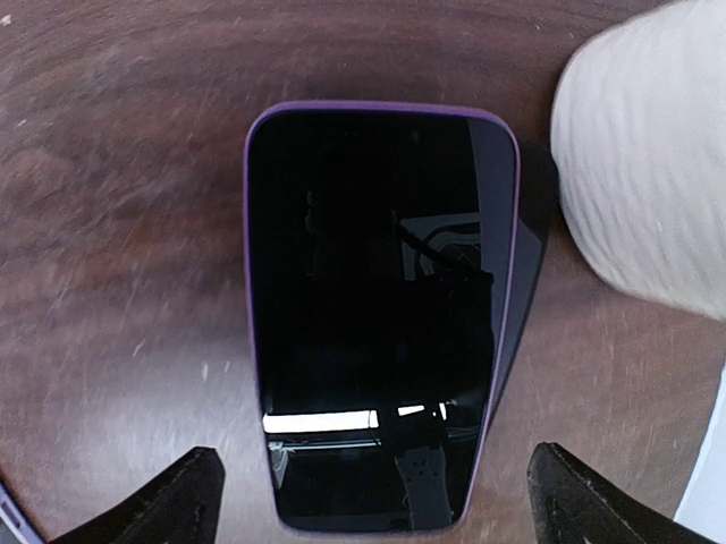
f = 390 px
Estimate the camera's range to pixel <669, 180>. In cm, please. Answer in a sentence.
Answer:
It's about 6.6 cm away.
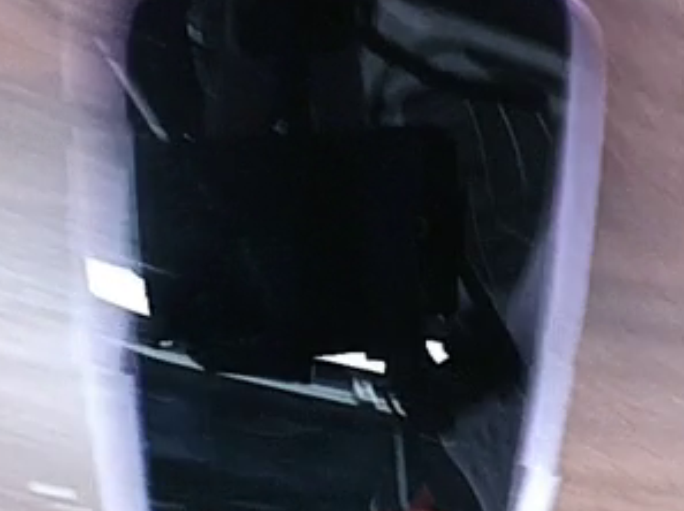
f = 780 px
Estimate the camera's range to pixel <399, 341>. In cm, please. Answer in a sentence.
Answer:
It's about 13.2 cm away.
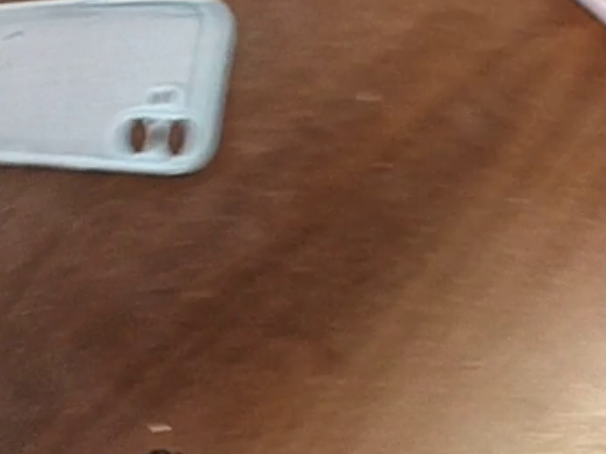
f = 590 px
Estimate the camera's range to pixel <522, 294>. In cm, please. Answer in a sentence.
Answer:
It's about 21.2 cm away.
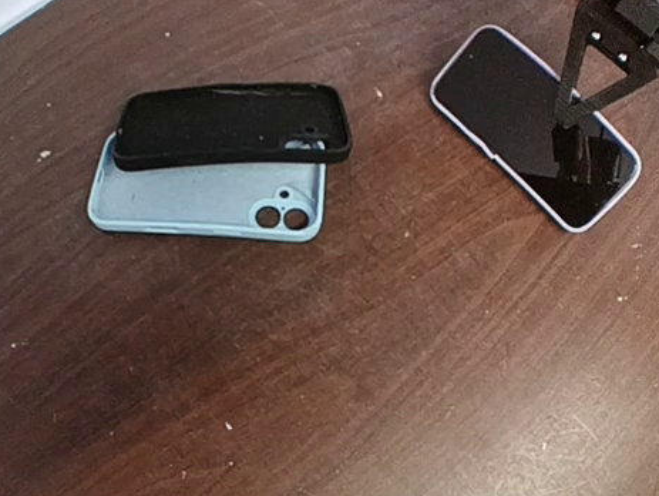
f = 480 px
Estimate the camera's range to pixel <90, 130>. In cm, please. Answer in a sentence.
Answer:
It's about 31.7 cm away.
